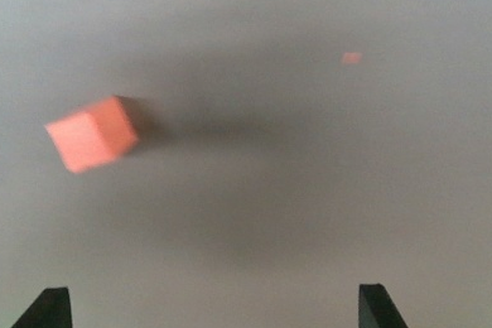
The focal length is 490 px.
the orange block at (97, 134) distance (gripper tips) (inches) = 14.9
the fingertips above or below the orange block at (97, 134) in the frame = below
